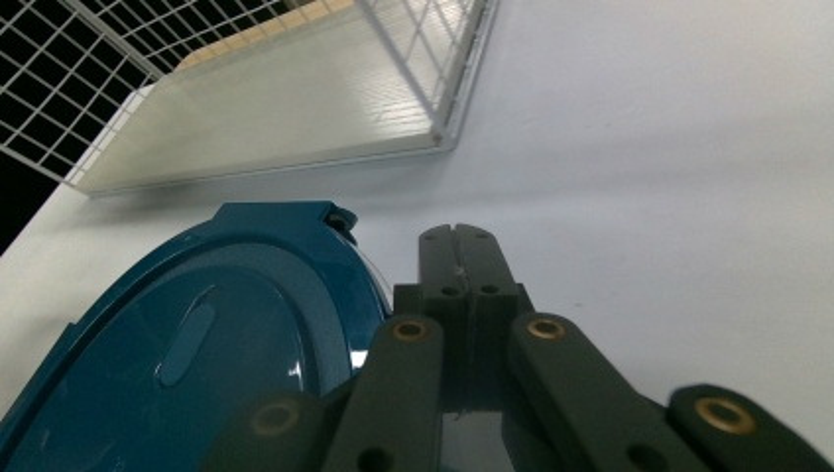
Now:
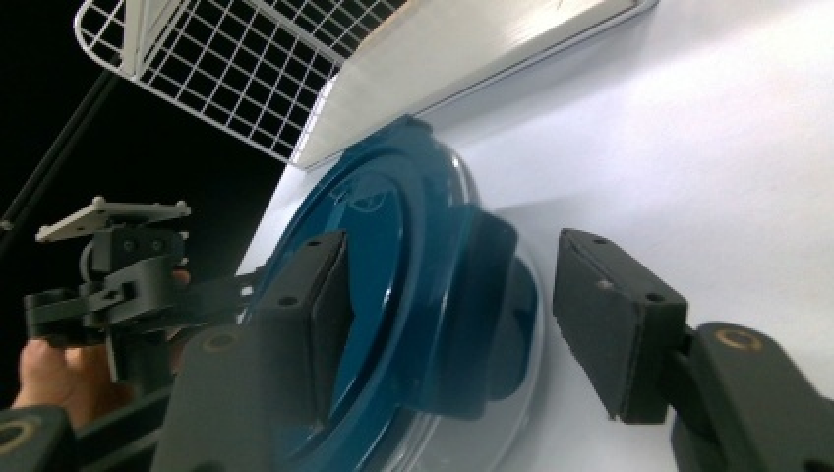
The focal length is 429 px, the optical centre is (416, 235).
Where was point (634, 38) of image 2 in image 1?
[436, 174]
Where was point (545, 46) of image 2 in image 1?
[363, 153]
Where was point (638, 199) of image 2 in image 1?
hidden
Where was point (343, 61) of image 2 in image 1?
[160, 76]
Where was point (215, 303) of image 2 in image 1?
out of view
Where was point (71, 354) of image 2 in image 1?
out of view
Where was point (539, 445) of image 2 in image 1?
out of view
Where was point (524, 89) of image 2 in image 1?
[339, 187]
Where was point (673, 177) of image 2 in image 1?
hidden
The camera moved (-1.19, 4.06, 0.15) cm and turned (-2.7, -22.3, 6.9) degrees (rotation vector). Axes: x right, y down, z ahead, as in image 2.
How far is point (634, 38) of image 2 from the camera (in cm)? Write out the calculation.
Same point in image 1: (436, 174)
Lens distortion: small
Without the rotation = (436, 174) rotated by (2.7, 22.3, -6.9) degrees = (606, 133)
Disparity in y = 133 - 38 = 95 px
Pixels from centre = 133 - 235 = -102 px
Depth = (focal length × move down - pixels from centre × move ahead) / disparity = (429 × 4.06 - (-102) × 0.15) / 95 = (1741.74 - (-15.3)) / 95 = 1757.04 / 95 = 18.5 cm
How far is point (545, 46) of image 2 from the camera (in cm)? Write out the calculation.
Same point in image 1: (363, 153)
Lens distortion: small
Without the rotation = (363, 153) rotated by (2.7, 22.3, -6.9) degrees = (522, 126)
Disparity in y = 126 - 46 = 80 px
Pixels from centre = 126 - 235 = -109 px
Depth = (focal length × move down - pixels from centre × move ahead) / disparity = (429 × 4.06 - (-109) × 0.15) / 80 = (1741.74 - (-16.35)) / 80 = 1758.09 / 80 = 22.0 cm
